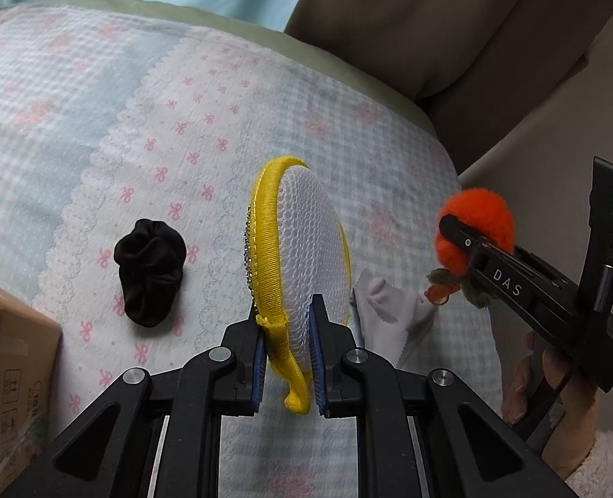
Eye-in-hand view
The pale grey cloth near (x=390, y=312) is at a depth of 0.28m.
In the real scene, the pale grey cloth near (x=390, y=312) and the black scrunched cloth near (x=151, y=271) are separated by 0.23m, point to point.
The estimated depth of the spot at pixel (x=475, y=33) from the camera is 0.36m.
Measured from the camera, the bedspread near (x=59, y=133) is 0.19m away.
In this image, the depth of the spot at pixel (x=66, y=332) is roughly 0.15m.
